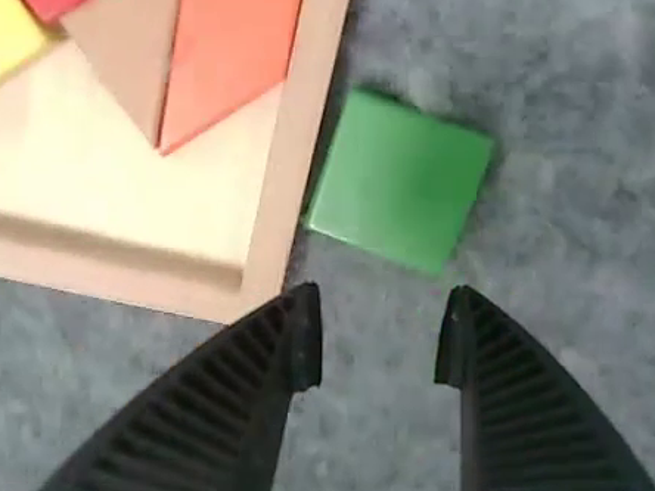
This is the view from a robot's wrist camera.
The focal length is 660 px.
Query: Could you tell me the width of the green square?
Result: My estimate is 3.5 cm.
Query: Depth of the tan triangle at (124, 27) from the viewer?
Result: 14.4 cm from the camera.
Query: Quick one: depth of the wooden tray at (36, 186)?
Result: Its depth is about 15.8 cm.
